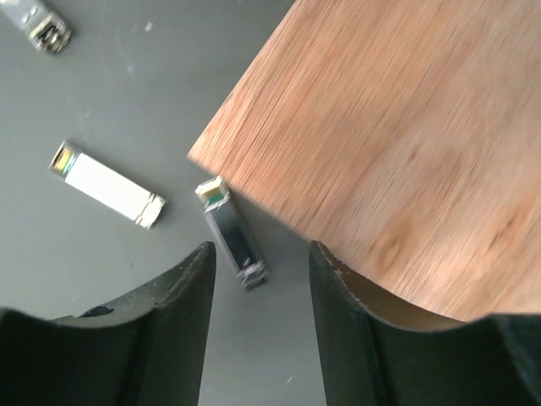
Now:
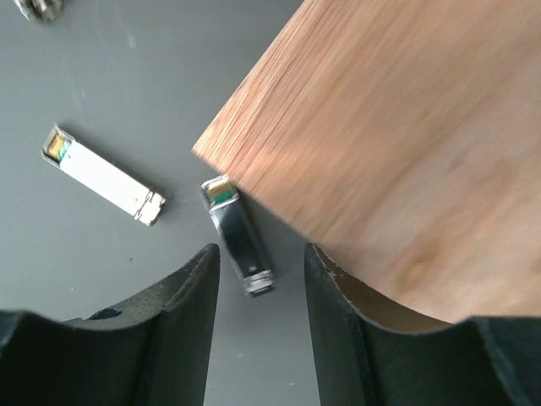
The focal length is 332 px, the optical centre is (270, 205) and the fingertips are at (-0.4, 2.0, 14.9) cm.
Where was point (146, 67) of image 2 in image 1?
[143, 89]
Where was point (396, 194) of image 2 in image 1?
[366, 184]
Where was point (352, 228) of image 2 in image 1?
[332, 217]
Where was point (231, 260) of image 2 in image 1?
[226, 257]
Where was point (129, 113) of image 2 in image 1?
[130, 129]
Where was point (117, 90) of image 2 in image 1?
[118, 109]
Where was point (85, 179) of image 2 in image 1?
[89, 190]
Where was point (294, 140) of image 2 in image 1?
[276, 142]
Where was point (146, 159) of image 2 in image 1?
[145, 169]
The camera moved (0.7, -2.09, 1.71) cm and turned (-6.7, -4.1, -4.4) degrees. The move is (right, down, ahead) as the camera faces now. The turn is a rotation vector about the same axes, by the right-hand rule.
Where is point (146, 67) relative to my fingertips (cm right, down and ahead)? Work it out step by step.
Same point in image 1: (143, 89)
Lens distortion: small
Without the rotation = (143, 89) rotated by (6.7, 4.1, 4.4) degrees = (175, 38)
Parallax in x = 175 − 146 = 29 px
Pixels from centre = 175 − 270 = -95 px
Depth = (focal length × move right − pixels from centre × move ahead) / parallax = (332 × 0.7 − (-95) × 1.71) / 29 = (232.4 − (-162.45)) / 29 = 394.85 / 29 = 13.6 cm
Right of the camera = (x − centre x) × depth / focal length = (146 − 270) × 13.6 / 332 = -5.1 cm
Down from the camera = (y − centre y) × depth / focal length = (67 − 205) × 13.6 / 332 = -5.7 cm
From the fingertips = (right, down, depth) − fingertips = (-5.1, -5.7, 13.6) − (-0.4, 2.0, 14.9) = (-4.7, -7.7, -1.3) cm
Would the fingertips close on that exact spot? no
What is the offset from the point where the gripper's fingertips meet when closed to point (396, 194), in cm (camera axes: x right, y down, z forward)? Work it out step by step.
Same point in image 1: (366, 184)
Lens distortion: small
Without the rotation = (366, 184) rotated by (6.7, 4.1, 4.4) degrees = (397, 152)
Parallax in y = 152 − 194 = -42 px
Pixels from centre = 152 − 205 = -53 px
Depth = (focal length × move down − pixels from centre × move ahead) / parallax = (332 × (-2.09) − (-53) × 1.71) / (-42) = (-693.88 − (-90.63)) / (-42) = -603.25 / (-42) = 14.4 cm
Right of the camera = (x − centre x) × depth / focal length = (396 − 270) × 14.4 / 332 = 5.5 cm
Down from the camera = (y − centre y) × depth / focal length = (194 − 205) × 14.4 / 332 = -0.5 cm
From the fingertips = (right, down, depth) − fingertips = (5.5, -0.5, 14.4) − (-0.4, 2.0, 14.9) = (5.9, -2.5, -0.5) cm
Would the fingertips close on that exact spot? no
